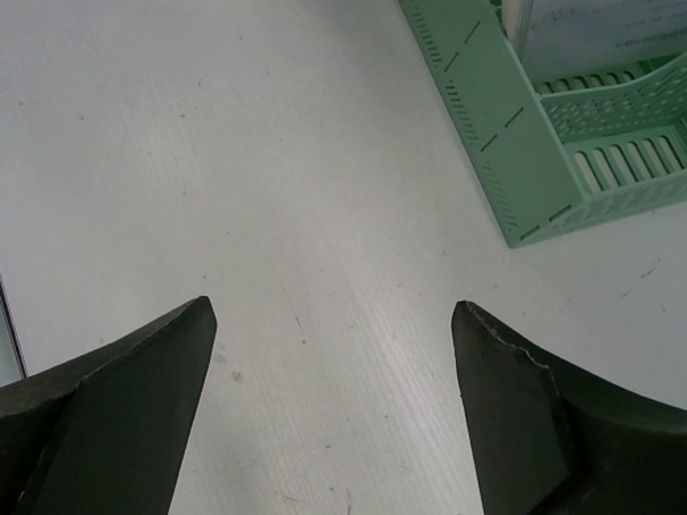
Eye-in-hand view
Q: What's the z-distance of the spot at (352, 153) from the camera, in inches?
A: approximately 16.0 inches
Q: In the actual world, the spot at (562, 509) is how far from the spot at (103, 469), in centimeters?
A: approximately 7.4 centimeters
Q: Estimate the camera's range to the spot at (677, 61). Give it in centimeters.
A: approximately 38.5 centimeters
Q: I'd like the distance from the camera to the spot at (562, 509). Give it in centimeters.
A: approximately 7.5 centimeters
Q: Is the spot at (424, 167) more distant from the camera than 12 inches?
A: yes
